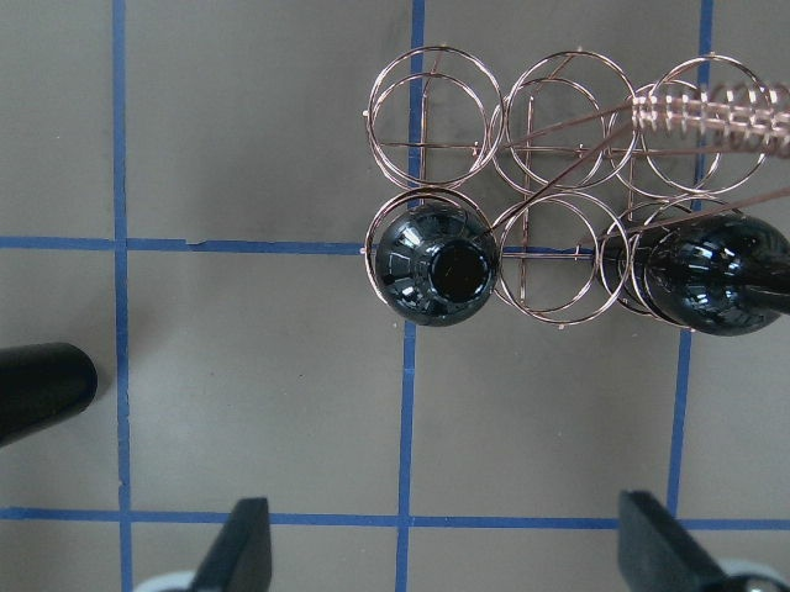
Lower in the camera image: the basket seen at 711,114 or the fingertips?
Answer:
In the camera image, the fingertips appear lower than the basket seen at 711,114.
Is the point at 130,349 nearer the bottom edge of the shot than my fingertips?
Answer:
No.
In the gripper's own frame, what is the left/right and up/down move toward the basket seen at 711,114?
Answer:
Move 8 cm right and 11 cm up.
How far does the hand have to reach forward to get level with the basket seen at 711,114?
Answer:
That'd be 1 cm.
